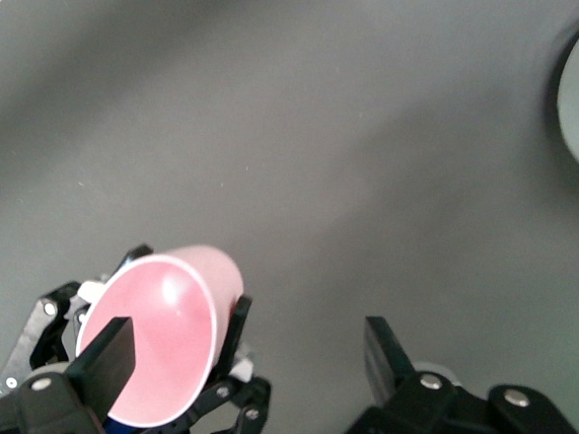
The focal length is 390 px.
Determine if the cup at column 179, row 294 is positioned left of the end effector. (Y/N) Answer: Y
